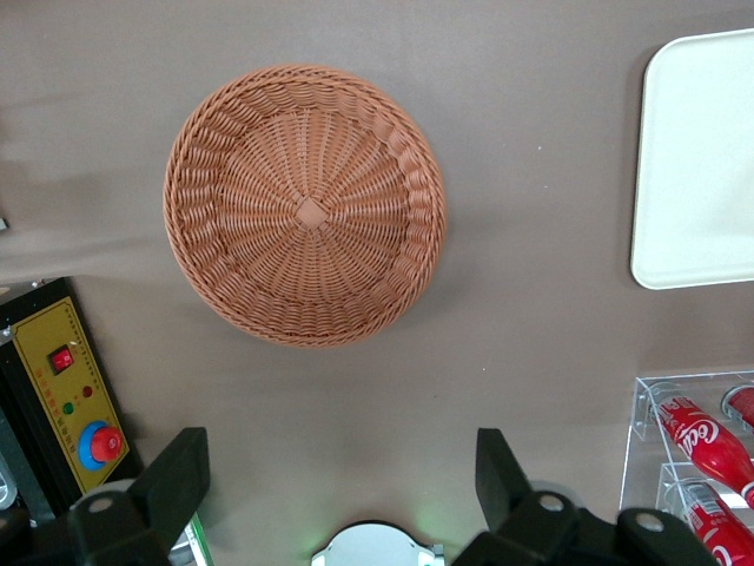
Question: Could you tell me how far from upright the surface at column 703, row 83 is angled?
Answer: About 89 deg.

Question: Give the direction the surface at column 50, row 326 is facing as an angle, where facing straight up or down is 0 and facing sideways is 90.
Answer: About 90 deg.

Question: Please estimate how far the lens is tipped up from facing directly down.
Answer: About 19 deg.

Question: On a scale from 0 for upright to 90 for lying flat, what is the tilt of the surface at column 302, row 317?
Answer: About 31 deg.

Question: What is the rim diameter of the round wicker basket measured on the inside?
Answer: About 27.1 centimetres.

